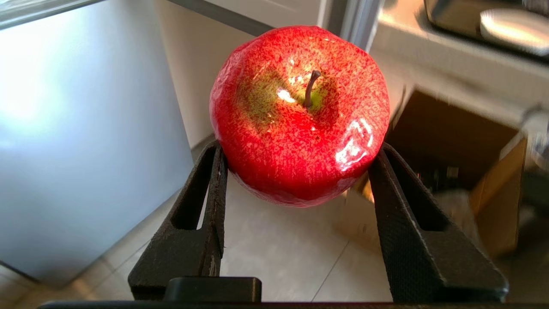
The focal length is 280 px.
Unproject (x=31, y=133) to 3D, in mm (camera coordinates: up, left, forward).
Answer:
(48, 547, 614)

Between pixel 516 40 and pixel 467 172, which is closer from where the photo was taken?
pixel 516 40

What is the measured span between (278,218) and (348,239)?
287 mm

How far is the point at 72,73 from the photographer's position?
2.046ft

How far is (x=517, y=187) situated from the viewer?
2.838 ft

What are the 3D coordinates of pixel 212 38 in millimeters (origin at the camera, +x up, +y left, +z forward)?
(421, 224, 996)

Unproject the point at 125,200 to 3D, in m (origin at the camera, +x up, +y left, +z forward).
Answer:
(-0.155, 0.513, 0.940)

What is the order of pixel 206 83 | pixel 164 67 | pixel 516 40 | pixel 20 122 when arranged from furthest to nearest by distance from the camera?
pixel 206 83, pixel 164 67, pixel 20 122, pixel 516 40

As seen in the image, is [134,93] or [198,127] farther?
[198,127]

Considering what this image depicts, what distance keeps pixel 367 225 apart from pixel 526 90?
61.8cm

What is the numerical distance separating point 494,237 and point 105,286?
129.1 centimetres

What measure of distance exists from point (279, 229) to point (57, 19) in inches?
36.01

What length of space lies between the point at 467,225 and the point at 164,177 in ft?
3.355

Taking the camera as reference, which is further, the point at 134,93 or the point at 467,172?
the point at 467,172

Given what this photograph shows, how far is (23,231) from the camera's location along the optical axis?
710 mm

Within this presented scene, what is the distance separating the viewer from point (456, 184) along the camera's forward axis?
44.03 inches

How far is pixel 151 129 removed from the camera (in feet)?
2.909

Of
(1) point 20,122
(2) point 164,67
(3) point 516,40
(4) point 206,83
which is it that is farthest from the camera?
(4) point 206,83

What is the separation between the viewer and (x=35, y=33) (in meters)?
0.540

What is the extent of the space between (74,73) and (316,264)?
3.072 ft

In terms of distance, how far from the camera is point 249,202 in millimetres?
1176

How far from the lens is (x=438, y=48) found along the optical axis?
0.406 meters

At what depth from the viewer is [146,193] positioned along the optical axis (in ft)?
3.317
